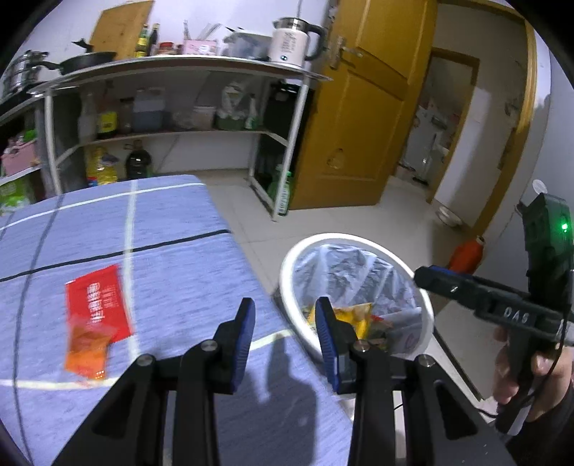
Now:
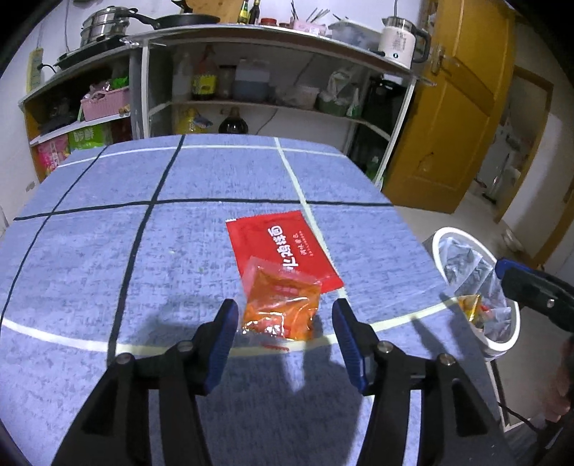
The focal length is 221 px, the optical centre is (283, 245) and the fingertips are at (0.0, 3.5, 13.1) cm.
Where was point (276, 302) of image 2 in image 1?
[80, 350]
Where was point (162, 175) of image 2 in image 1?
[39, 243]
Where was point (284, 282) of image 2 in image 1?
[86, 334]
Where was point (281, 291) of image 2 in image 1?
[82, 342]
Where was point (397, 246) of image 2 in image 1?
[211, 281]
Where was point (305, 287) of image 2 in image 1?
[98, 338]
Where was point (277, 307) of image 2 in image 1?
[81, 354]
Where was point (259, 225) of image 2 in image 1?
[84, 284]
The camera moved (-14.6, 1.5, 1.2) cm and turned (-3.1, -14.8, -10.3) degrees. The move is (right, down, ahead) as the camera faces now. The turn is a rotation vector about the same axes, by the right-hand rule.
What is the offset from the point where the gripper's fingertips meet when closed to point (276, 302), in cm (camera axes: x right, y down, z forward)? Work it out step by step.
Match in image 1: (80, 350)
Lens distortion: too large to triangulate
Depth by eye ≈ 14.3 cm
Right of the camera = (x − centre x) × depth / focal length = (276 − 283) × 14.3 / 221 = -0.5 cm
Down from the camera = (y − centre y) × depth / focal length = (302 − 245) × 14.3 / 221 = 3.7 cm
Offset = (right, down, depth) − fingertips = (-0.5, 3.7, 14.3) − (0.0, 3.5, 13.1) = (-0.5, 0.2, 1.2) cm
Is that point where the fingertips would close? maybe
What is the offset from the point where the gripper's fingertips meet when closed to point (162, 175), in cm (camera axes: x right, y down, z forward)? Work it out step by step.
Match in image 1: (39, 243)
Lens distortion: too large to triangulate
Depth by eye ≈ 23.9 cm
Right of the camera ≈ -15.3 cm
Down from the camera ≈ -8.9 cm
Offset = (right, down, depth) − fingertips = (-15.3, -8.9, 23.9) − (0.0, 3.5, 13.1) = (-15.3, -12.4, 10.8) cm
Is that point where the fingertips would close? no
